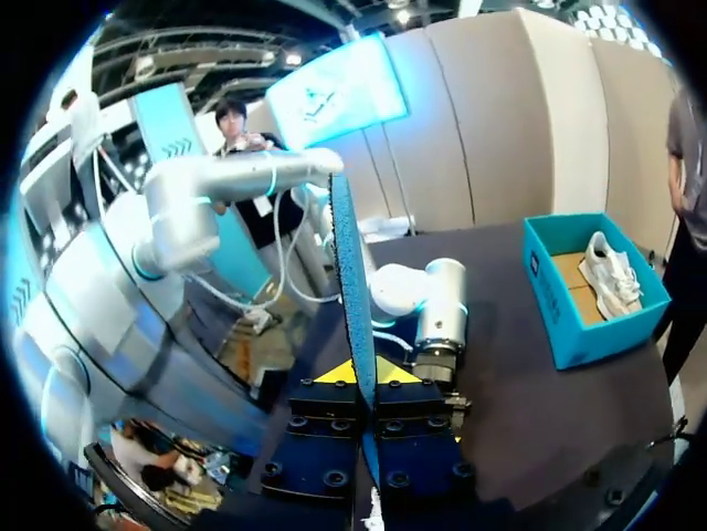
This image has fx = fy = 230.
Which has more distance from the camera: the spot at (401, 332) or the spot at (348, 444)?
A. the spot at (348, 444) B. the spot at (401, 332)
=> B
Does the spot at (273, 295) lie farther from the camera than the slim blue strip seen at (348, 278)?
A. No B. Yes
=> B
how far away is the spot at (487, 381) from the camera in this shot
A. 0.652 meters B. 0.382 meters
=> B
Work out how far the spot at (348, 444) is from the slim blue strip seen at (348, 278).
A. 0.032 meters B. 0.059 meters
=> B
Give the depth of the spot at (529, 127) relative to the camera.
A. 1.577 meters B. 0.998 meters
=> B
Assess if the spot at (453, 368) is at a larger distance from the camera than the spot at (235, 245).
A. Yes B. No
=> B
